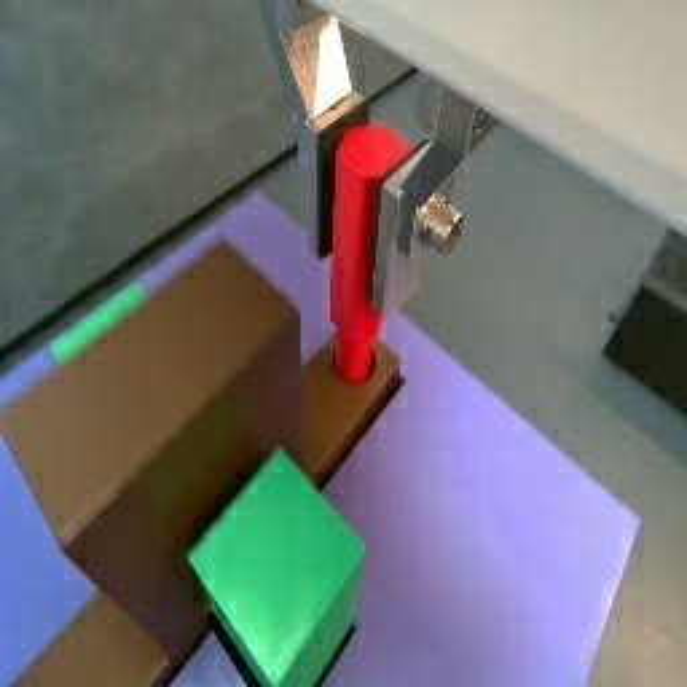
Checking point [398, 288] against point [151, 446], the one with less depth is point [151, 446].
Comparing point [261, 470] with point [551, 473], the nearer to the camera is point [261, 470].
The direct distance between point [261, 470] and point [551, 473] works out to 125 millimeters.
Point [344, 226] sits 130 millimeters from the camera.
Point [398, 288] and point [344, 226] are 22 millimeters apart.
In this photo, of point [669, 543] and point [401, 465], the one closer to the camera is point [401, 465].
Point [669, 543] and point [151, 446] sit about 253 millimeters from each other.
